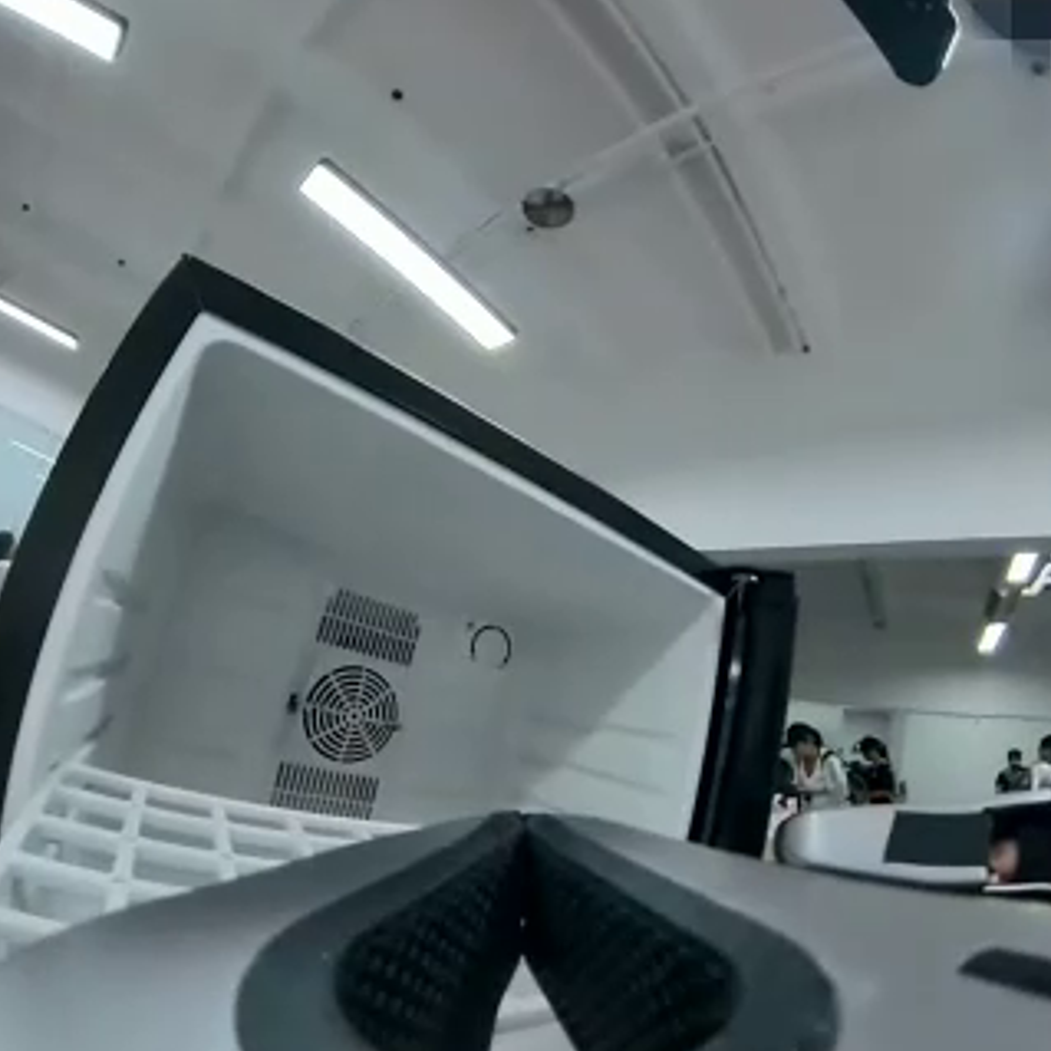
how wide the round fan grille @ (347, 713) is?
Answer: 3.1 in.
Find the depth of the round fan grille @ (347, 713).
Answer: 15.7 in.
